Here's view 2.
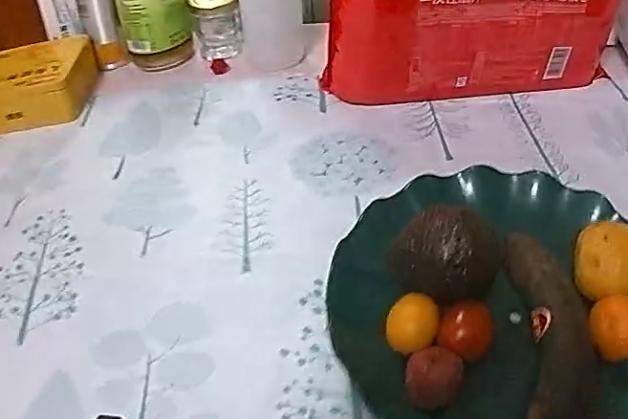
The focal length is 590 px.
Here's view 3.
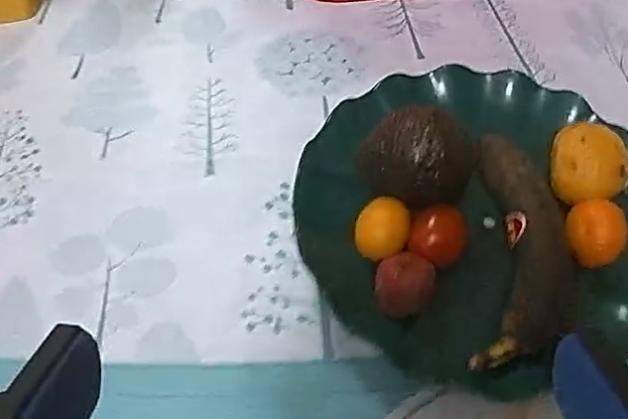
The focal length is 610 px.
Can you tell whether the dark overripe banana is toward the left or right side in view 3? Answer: right
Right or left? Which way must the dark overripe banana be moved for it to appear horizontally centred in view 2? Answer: left
